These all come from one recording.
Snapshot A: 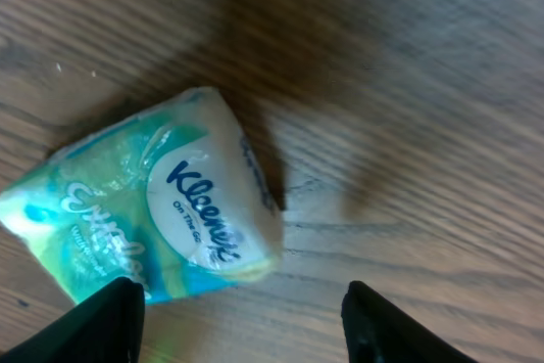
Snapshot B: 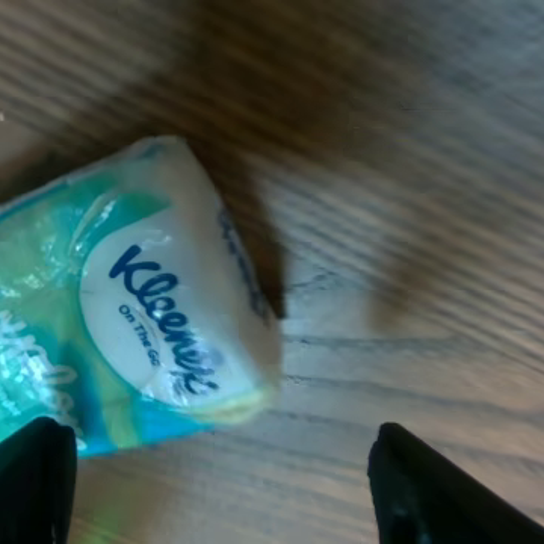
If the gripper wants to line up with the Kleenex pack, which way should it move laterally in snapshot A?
left
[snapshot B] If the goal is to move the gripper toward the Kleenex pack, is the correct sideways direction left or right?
left
